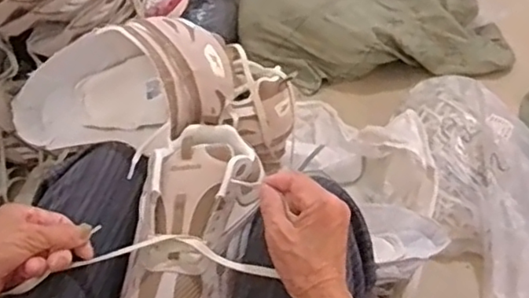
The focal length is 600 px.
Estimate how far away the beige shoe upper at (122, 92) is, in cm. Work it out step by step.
Endpoints: (13, 121), (228, 58)
True span ≈ 26.9 cm
Span in the image = sqrt((228 - 13)^2 + (121 - 58)^2) = 224 px
Depth = focal length * true span / span in the image = 600 * 26.9 / 224 = 72.1 cm
